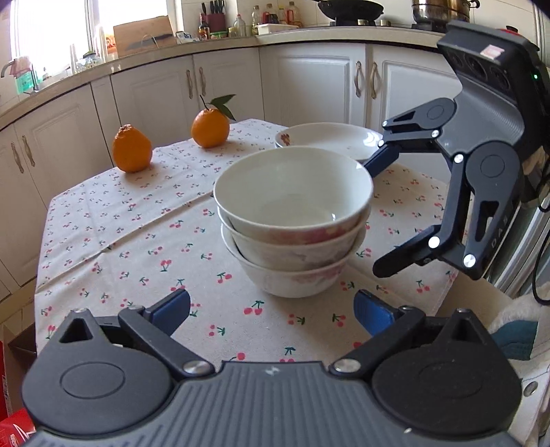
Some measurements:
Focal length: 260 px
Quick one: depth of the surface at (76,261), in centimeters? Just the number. 24.6
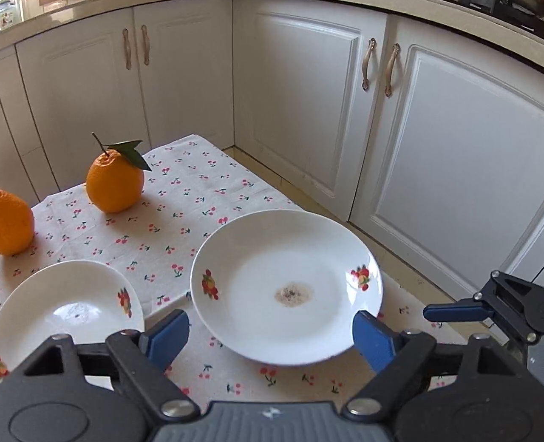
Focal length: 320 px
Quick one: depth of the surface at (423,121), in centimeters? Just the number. 67.6
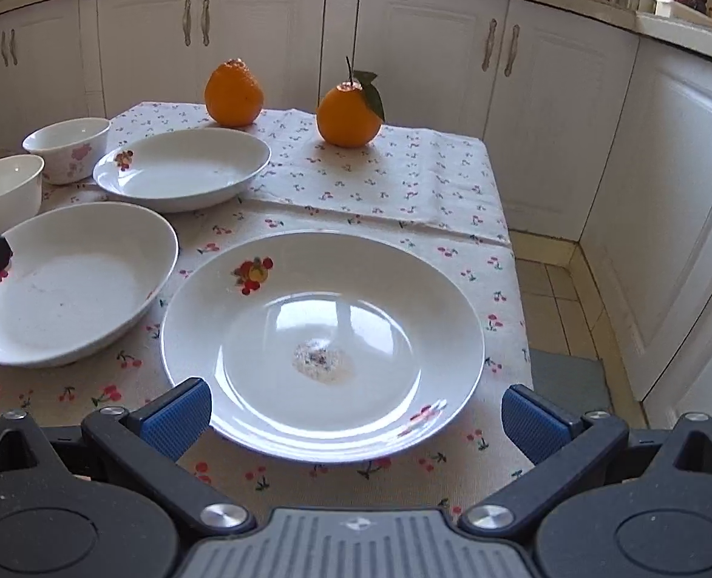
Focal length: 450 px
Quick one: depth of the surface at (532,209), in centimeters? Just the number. 126.8
